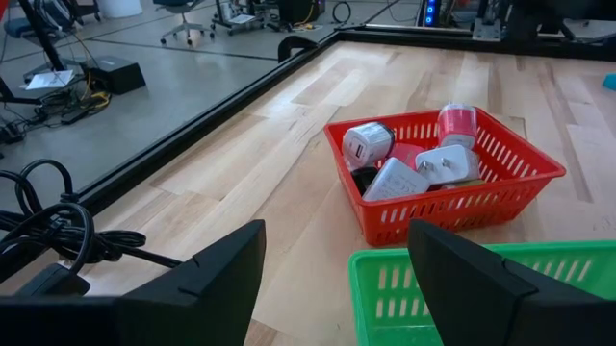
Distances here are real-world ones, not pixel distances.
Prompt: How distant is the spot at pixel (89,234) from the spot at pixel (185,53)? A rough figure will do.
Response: about 3758 mm

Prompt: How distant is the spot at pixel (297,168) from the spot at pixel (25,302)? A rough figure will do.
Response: about 297 mm

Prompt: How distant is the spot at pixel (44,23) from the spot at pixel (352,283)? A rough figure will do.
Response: about 3720 mm

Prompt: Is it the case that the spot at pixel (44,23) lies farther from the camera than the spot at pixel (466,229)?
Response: yes

